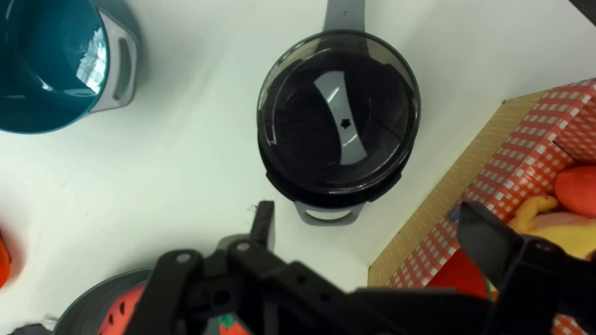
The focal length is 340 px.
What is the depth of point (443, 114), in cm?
32.8
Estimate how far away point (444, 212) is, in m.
0.30
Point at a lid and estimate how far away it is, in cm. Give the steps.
Pixel: (298, 135)
Opposite edges: (269, 180), (405, 61)
Size in pixels = sqrt((405 - 269)^2 + (180 - 61)^2) = 181 px
Physical size: about 12.4 cm
Distance from the camera = focal length * physical size / size in pixels = 340 * 12.4 / 181 = 23.3 cm
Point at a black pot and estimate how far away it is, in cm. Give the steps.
Pixel: (333, 199)
Opposite edges: (269, 180), (405, 61)
Size in pixels = sqrt((405 - 269)^2 + (180 - 61)^2) = 181 px
Physical size: about 12.5 cm
Distance from the camera = focal length * physical size / size in pixels = 340 * 12.5 / 181 = 23.5 cm
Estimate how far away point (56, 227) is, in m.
0.33
